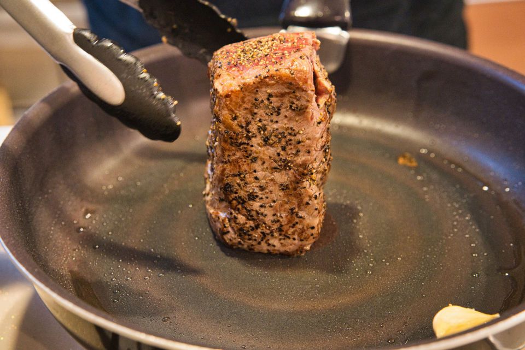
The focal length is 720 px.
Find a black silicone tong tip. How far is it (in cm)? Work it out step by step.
Pixel: (136, 89)
Edge pixels: (76, 28), (175, 138)
Apparent size = √((175 − 76)² + (138 − 28)²) = 148 px
Real size ≈ 7.3 cm
Distance from the camera = focal length × real size / apparent size = 720 × 7.3 / 148 = 35.5 cm
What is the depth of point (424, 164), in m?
0.478
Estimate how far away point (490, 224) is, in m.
0.425
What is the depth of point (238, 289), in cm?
38.2
